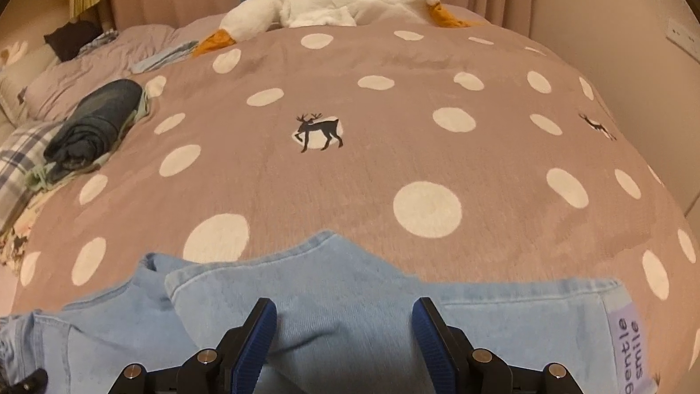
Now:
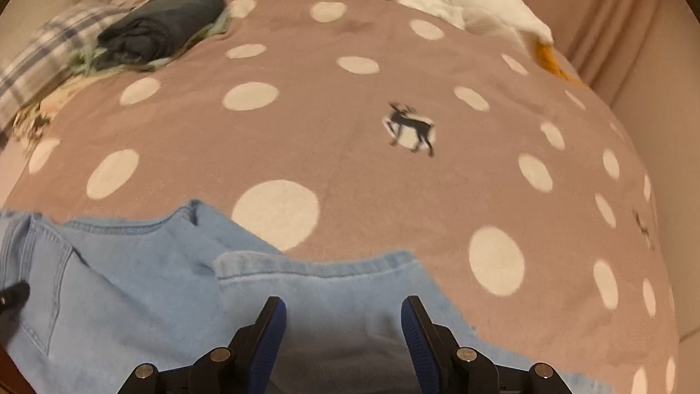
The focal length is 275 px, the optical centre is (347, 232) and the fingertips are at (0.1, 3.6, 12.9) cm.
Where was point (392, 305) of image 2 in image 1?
[318, 275]
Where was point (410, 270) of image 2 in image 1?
[332, 242]
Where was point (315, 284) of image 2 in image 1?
[244, 271]
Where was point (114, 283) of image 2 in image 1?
[107, 340]
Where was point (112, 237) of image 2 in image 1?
[99, 306]
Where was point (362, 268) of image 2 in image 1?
[288, 253]
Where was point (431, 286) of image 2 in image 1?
[353, 248]
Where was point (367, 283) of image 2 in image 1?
[293, 262]
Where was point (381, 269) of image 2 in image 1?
[305, 250]
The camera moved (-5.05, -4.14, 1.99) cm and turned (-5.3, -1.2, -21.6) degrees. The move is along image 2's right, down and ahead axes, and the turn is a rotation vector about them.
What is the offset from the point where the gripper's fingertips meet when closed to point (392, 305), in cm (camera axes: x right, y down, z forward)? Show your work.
Same point in image 1: (318, 275)
Lens distortion: small
Without the rotation = (318, 275) rotated by (5.3, 1.2, 21.6) degrees = (315, 237)
Shift in x = 315 - 392 = -77 px
Pixels from centre = 315 - 347 = -32 px
Depth = (focal length · move right - pixels from centre · move ahead) / shift = (275 · (-5.05) - (-32) · 1.99) / (-77) = (-1388.75 - (-63.68)) / (-77) = -1325.07 / (-77) = 17.2 cm
Right of the camera = (x - centre x) · depth / focal length = (392 - 347) · 17.2 / 275 = 2.8 cm
Down from the camera = (y - centre y) · depth / focal length = (305 - 232) · 17.2 / 275 = 4.6 cm
From the fingertips = (right, down, depth) - fingertips = (2.8, 4.6, 17.2) - (0.1, 3.6, 12.9) = (2.7, 1.0, 4.3) cm
Between the fingers? no
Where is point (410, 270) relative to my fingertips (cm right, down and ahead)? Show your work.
Same point in image 1: (332, 242)
Lens distortion: small
Without the rotation = (332, 242) rotated by (5.3, 1.2, 21.6) degrees = (340, 212)
Shift in x = 340 - 410 = -70 px
Pixels from centre = 340 - 347 = -7 px
Depth = (focal length · move right - pixels from centre · move ahead) / shift = (275 · (-5.05) - (-7) · 1.99) / (-70) = (-1388.75 - (-13.93)) / (-70) = -1374.82 / (-70) = 19.6 cm
Right of the camera ≈ 4.7 cm
Down from the camera ≈ 2.8 cm
From the fingertips = (right, down, depth) - fingertips = (4.7, 2.8, 19.6) - (0.1, 3.6, 12.9) = (4.6, -0.8, 6.7) cm
Between the fingers? no
